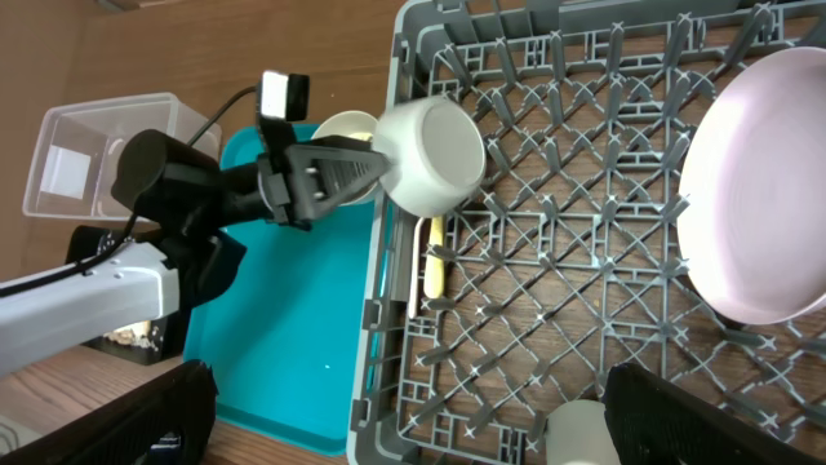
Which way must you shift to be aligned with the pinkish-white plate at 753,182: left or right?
Right.
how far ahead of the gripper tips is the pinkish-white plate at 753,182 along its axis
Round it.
22 cm.
